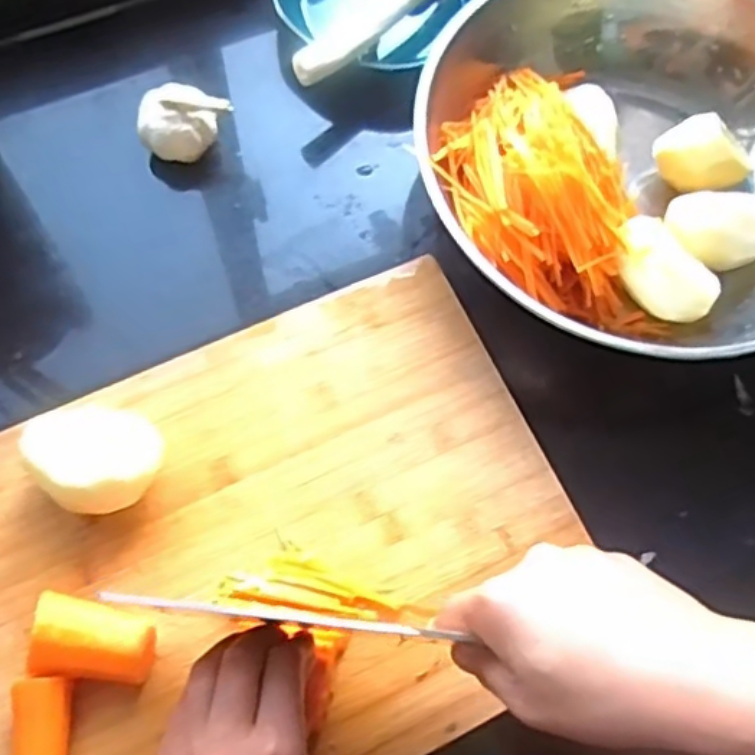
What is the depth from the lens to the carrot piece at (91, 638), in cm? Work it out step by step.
Edges: (30, 633), (156, 649)
True span across the view ≈ 6.7 cm
Span in the image = sqrt((156 - 30)^2 + (649 - 633)^2) = 127 px
Focal length ≈ 810 px
Depth = focal length * true span / span in the image = 810 * 6.7 / 127 = 42.7 cm
